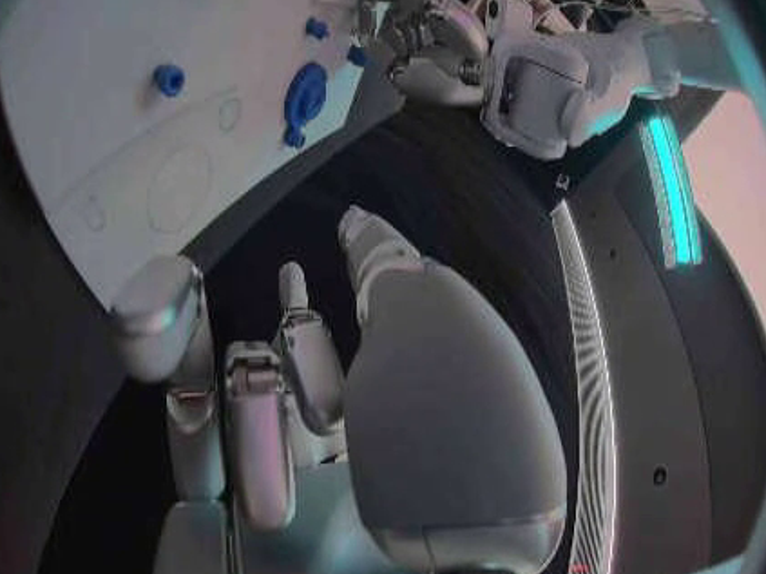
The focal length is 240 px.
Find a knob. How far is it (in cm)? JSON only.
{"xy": [306, 91], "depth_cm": 20.2}
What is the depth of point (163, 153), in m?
0.116
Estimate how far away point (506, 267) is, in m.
1.205
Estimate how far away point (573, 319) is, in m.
1.419
